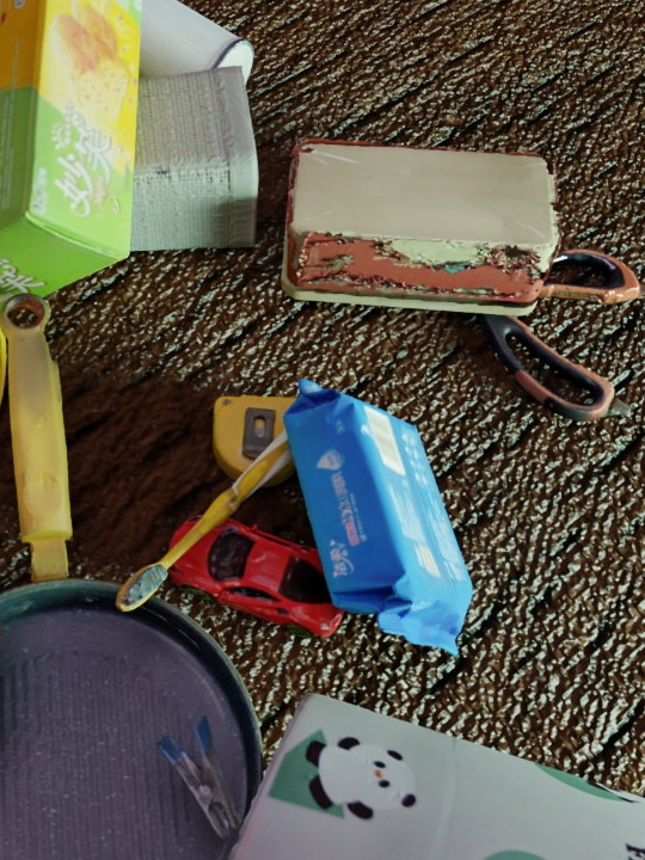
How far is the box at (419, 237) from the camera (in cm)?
69.3
